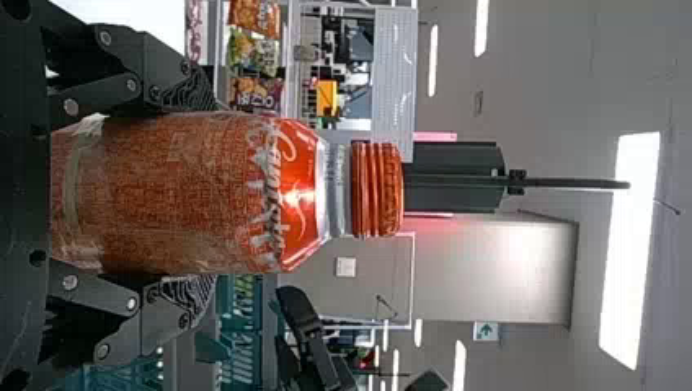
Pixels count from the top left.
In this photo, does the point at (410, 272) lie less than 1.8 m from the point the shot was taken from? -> no
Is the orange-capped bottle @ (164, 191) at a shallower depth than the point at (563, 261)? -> yes
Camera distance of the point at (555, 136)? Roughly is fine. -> Roughly 2.7 m from the viewpoint.
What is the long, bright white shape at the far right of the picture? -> It is a ceiling light.
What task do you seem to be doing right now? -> I seem to be holding a drink container in my gripper, perhaps to move it or put it somewhere.
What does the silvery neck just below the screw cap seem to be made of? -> It seems to be made of metal.
